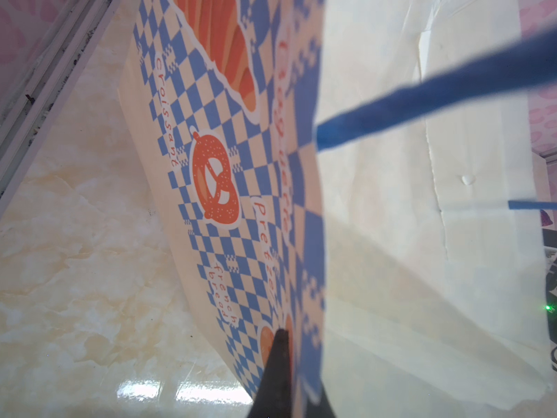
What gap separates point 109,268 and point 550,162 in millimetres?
1169

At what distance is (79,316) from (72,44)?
36.6 cm

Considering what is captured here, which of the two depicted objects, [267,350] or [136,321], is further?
[136,321]

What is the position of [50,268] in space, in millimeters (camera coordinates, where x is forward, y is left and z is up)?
(286, 263, -64)

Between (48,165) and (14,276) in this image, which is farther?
(48,165)

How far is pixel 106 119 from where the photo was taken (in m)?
0.34

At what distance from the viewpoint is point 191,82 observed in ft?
0.39

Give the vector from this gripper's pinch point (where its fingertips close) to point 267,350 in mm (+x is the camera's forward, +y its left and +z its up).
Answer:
(44, 11, -27)

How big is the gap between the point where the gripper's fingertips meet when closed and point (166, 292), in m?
0.27

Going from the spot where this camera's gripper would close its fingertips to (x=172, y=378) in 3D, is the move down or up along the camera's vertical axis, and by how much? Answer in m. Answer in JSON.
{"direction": "down", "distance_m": 0.145}

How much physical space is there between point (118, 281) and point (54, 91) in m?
0.27

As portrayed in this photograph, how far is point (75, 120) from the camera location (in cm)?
32.7

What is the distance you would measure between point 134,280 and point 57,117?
225 mm

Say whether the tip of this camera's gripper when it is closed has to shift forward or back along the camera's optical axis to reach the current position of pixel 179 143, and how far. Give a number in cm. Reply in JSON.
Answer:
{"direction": "forward", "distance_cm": 5.6}

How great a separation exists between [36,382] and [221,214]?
30.6 centimetres

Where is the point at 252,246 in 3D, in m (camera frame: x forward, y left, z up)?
(0.125, 0.014, -0.018)

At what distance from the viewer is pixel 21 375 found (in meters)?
0.26

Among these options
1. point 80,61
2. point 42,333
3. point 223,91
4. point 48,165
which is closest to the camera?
point 223,91

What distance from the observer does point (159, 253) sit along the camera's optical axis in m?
0.32

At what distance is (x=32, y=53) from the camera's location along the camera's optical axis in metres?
0.36

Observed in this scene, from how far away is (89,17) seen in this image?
38.2 centimetres

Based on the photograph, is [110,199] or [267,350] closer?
[267,350]

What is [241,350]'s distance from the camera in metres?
0.17

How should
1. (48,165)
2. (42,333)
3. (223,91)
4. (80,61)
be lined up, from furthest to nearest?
(80,61), (48,165), (42,333), (223,91)

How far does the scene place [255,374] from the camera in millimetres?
156

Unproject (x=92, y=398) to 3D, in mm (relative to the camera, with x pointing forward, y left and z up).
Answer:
(272, 206, -197)

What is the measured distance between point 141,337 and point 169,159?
0.24 meters
